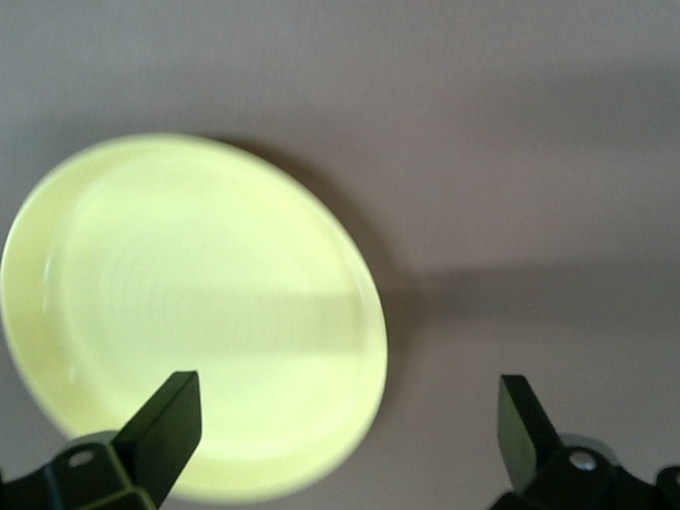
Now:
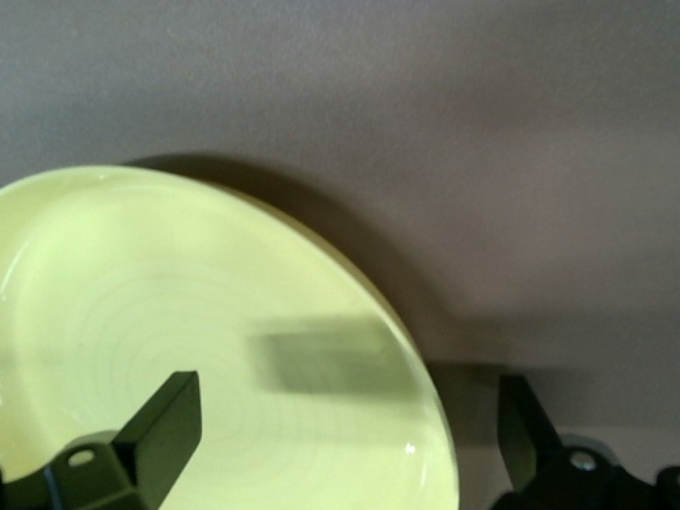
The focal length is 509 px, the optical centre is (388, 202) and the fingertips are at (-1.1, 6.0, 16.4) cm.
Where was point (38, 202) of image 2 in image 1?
[93, 173]
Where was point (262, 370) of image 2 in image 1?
[256, 305]
